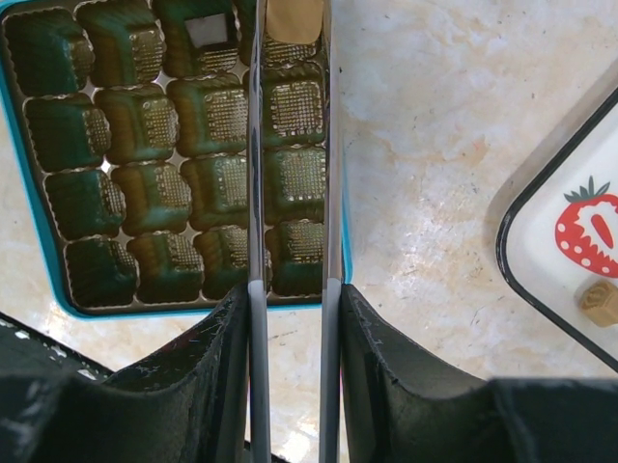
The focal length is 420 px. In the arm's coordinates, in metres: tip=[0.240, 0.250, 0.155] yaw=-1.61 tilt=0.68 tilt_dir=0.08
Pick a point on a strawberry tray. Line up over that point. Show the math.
Strawberry tray: pixel (608, 227)
Where the gripper would land: (320, 227)
Offset right in the image ≈ 0.185 m
Offset up in the image ≈ 0.004 m
Image right, in the arm's axes = (cos(yaw), sin(yaw)) = (cos(-1.61), sin(-1.61)) = (-0.039, -0.999)
Image up, in the arm's axes = (-sin(yaw), cos(yaw)) = (0.999, -0.039)
Move = offset right * image right + offset up * image up = 0.185 * (-0.039, -0.999) + 0.004 * (0.999, -0.039) = (-0.003, -0.185) m
Target = tip + move = (0.240, 0.250) + (-0.003, -0.185) = (0.237, 0.065) m
Distance to move = sqrt((-0.003)^2 + (-0.185)^2) = 0.185 m
Lined up to begin with (within 0.02 m)? 0.185 >= 0.02, so no
